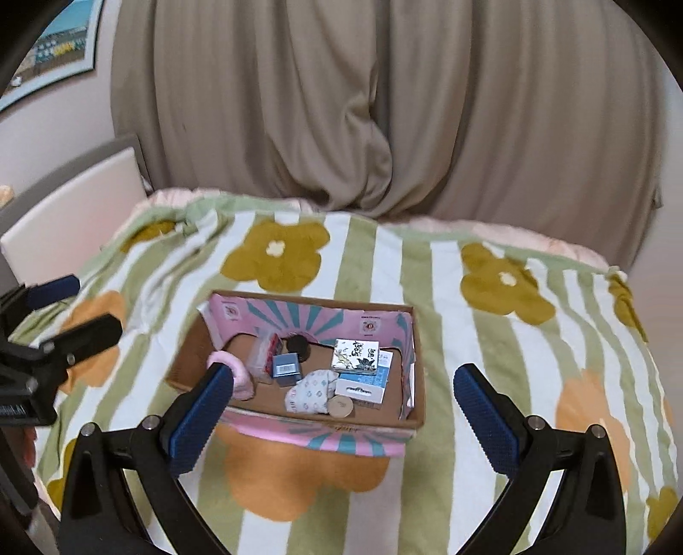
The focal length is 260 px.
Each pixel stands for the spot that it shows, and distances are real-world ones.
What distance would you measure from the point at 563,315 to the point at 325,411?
0.52 m

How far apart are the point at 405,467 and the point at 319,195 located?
739 mm

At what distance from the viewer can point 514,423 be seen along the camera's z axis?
2.40 inches

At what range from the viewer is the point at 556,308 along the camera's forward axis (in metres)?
0.42

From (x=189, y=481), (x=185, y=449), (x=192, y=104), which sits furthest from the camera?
(x=192, y=104)

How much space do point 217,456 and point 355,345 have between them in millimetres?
248

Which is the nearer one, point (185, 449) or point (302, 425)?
point (185, 449)

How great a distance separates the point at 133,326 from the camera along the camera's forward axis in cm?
41.4

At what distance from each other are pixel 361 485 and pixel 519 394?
258 millimetres

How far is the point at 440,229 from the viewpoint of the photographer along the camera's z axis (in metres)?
0.71

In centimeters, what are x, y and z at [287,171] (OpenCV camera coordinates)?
(-17.1, -36.9, 75.6)

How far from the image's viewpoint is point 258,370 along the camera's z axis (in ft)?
1.11

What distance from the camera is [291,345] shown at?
377mm

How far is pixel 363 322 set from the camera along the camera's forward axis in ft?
1.18

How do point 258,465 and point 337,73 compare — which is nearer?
point 258,465

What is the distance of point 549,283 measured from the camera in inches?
19.69

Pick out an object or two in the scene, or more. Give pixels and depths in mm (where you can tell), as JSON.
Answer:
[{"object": "printed white packet", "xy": [355, 355], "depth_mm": 334}, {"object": "small blue carton", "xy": [287, 365], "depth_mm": 343}, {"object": "pink fuzzy ring", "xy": [239, 376]}, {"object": "patterned white cloth", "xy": [309, 391], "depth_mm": 312}, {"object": "round tan lid", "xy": [340, 406], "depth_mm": 304}]

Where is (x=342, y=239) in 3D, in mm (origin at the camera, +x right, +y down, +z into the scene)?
(4, -118, 624)
